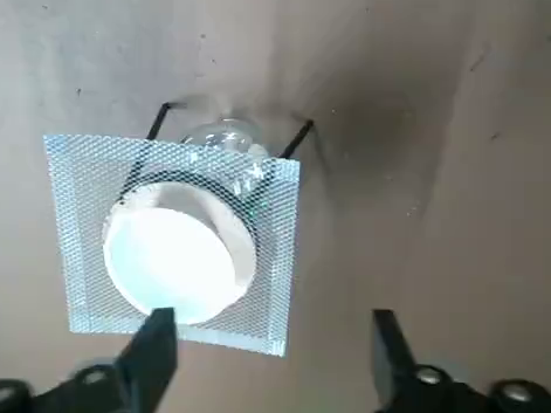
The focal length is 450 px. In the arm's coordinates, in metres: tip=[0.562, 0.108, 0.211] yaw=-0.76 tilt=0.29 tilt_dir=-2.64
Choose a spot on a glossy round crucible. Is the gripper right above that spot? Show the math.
Glossy round crucible: pixel (177, 257)
Where the gripper would land: (297, 218)
Offset right in the picture ≈ -0.060 m
Offset up in the picture ≈ -0.020 m
Picture right, in the arm's axes = (cos(yaw), sin(yaw)) = (cos(-0.76), sin(-0.76)) = (0.725, -0.689)
Picture up, in the arm's axes = (-sin(yaw), cos(yaw)) = (0.689, 0.725)
Move = offset right · picture right + offset up · picture up = -0.060 · (0.725, -0.689) + (-0.020) · (0.689, 0.725) = (-0.057, 0.027) m
Target = tip + move = (0.562, 0.108) + (-0.057, 0.027) = (0.505, 0.135) m
Length of the move = √((-0.057)² + 0.027²) = 0.063 m
Lined up (within 0.02 m)? 0.063 ≥ 0.02, so no
